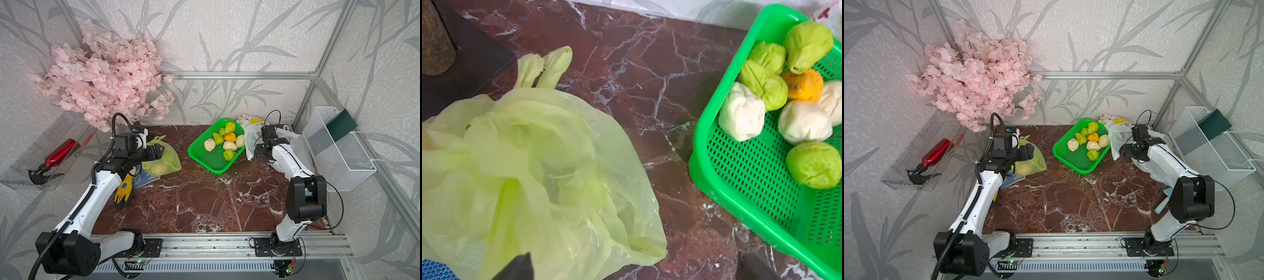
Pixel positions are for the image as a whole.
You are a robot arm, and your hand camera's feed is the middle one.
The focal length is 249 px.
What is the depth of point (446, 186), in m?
0.143
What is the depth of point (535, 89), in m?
0.170
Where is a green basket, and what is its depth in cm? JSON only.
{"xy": [838, 213], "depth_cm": 35.7}
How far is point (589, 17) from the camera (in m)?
0.443
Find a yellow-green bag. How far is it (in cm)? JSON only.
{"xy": [520, 167], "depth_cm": 14.2}
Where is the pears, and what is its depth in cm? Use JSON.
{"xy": [813, 165], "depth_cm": 37.3}
